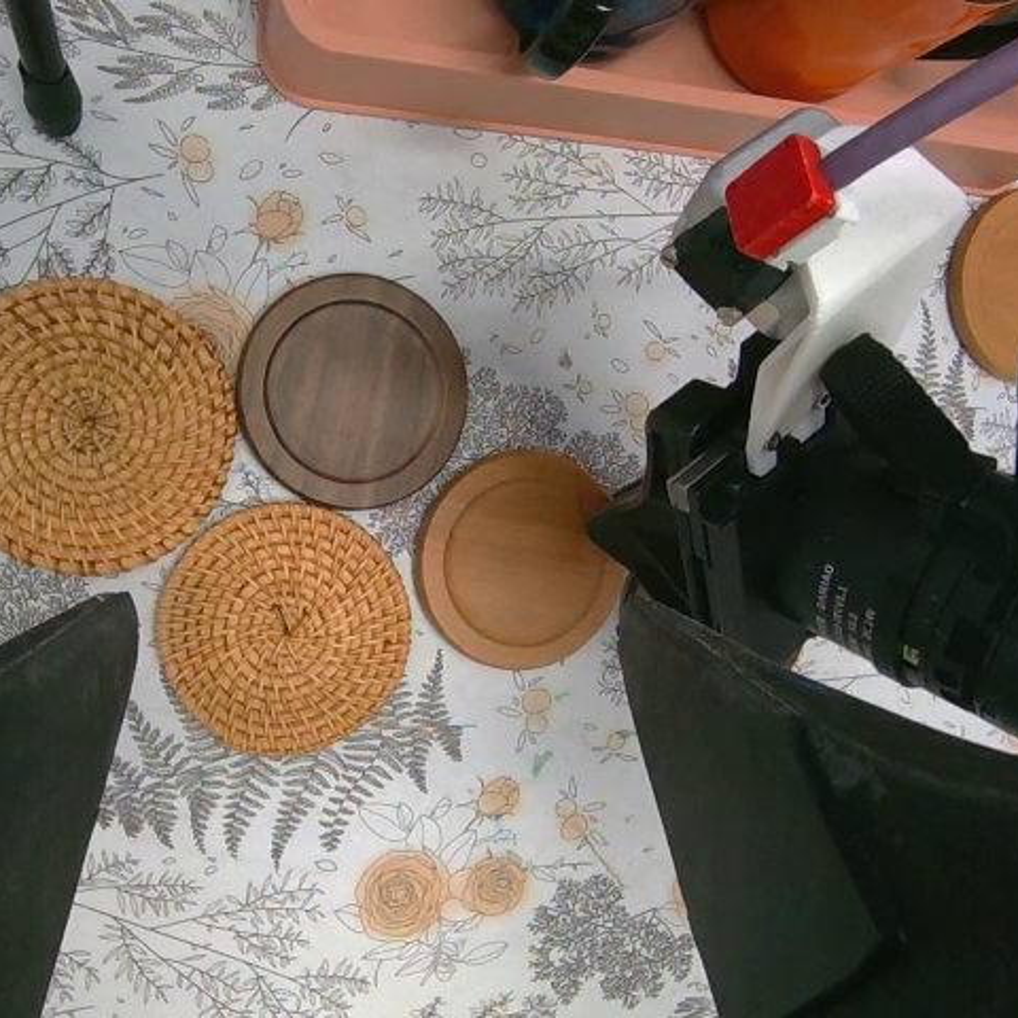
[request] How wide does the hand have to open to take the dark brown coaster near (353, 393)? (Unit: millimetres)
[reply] 88 mm
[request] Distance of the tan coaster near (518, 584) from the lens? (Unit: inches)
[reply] 13.4 in
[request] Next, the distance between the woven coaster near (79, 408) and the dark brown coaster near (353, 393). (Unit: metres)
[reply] 0.100 m
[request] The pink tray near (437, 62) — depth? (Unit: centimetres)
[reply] 28.4 cm
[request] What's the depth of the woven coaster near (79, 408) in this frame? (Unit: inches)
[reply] 11.8 in
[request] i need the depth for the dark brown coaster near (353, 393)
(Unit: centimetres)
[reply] 32.0 cm
